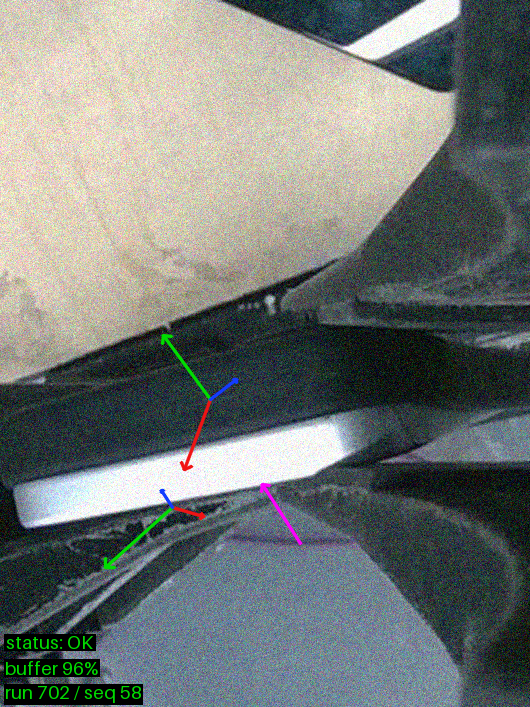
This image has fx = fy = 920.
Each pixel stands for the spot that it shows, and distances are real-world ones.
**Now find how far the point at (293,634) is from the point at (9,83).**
43.9 centimetres

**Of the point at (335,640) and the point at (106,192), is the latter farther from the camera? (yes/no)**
no

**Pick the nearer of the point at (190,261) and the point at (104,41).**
the point at (104,41)

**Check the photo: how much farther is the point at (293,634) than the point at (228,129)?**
26.7 centimetres

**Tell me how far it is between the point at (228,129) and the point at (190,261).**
8.2 centimetres

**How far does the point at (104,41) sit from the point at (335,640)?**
45.1 centimetres

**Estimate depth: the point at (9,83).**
41.7 centimetres

